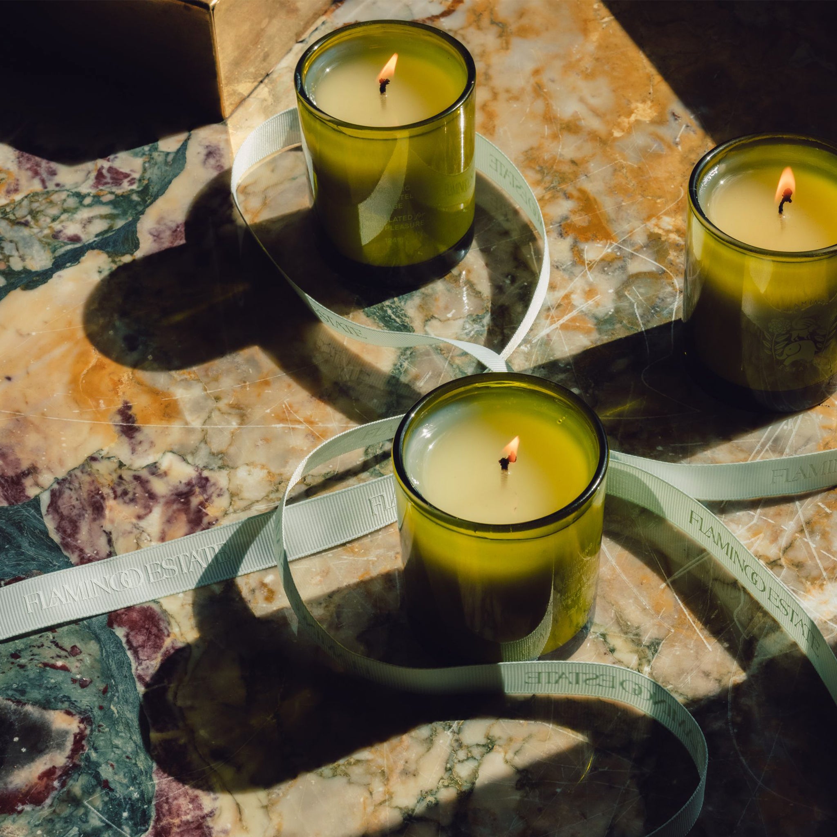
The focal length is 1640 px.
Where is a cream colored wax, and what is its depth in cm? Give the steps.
Pixel: (480, 473)
Edges: (405, 456), (593, 468)
Size in the image = sqrt((593 - 405)**2 + (468 - 456)**2) = 188 px
Physical size ~ 7.2 cm
Distance = focal length * physical size / size in the image = 1640 * 7.2 / 188 = 62.8 cm
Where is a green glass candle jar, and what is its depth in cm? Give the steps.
Pixel: (500, 515)
Edges: (493, 661), (503, 375)
Size in the image = sqrt((503 - 493)**2 + (661 - 375)**2) = 286 px
Physical size ~ 10.8 cm
Distance = focal length * physical size / size in the image = 1640 * 10.8 / 286 = 61.9 cm
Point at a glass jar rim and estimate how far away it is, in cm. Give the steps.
Pixel: (504, 527)
Edges: (392, 459), (608, 455)
Size in the image = sqrt((608 - 392)**2 + (459 - 455)**2) = 216 px
Physical size ~ 7.9 cm
Distance = focal length * physical size / size in the image = 1640 * 7.9 / 216 = 60.0 cm
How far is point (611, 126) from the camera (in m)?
0.824
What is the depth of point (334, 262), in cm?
76.9
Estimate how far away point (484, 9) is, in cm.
87.4
